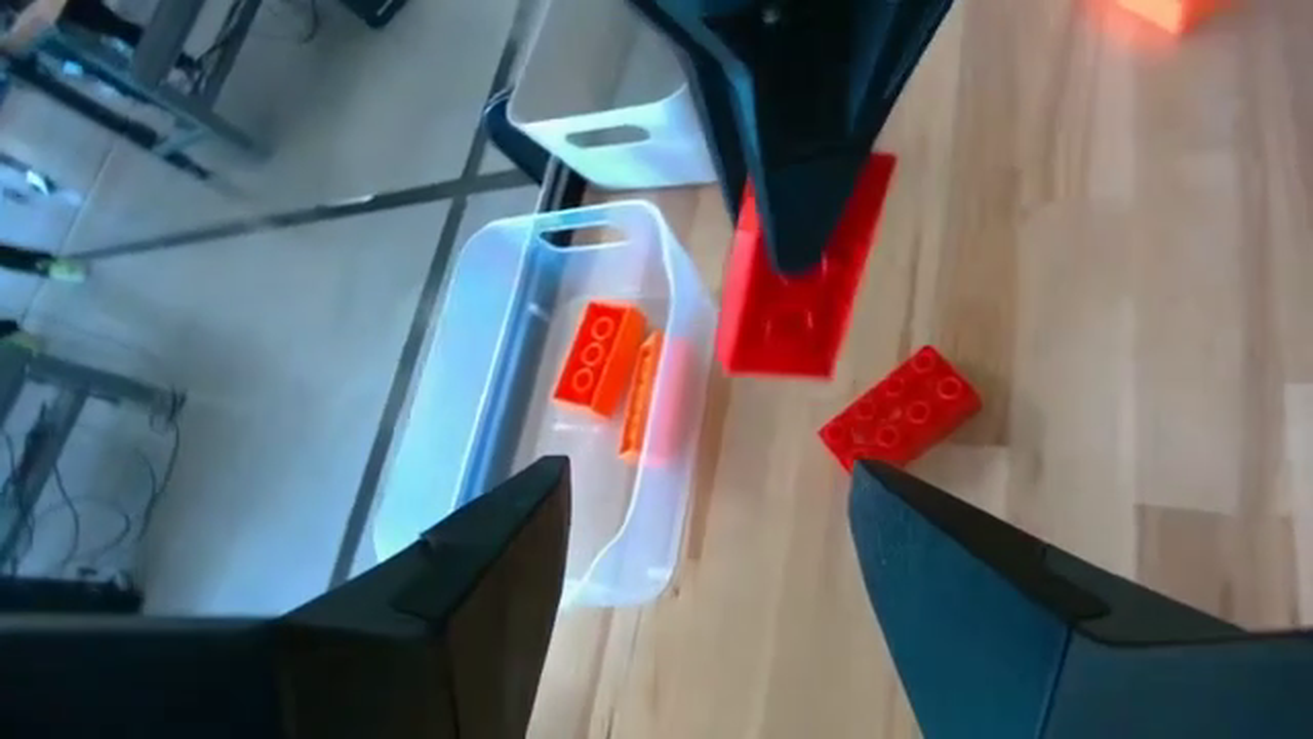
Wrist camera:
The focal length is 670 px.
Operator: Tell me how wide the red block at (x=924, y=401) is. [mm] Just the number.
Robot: 34
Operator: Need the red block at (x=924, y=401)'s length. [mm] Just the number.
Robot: 62
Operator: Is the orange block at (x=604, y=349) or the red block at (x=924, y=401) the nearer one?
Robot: red block
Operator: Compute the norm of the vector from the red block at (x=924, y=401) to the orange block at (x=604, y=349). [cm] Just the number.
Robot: 17.7
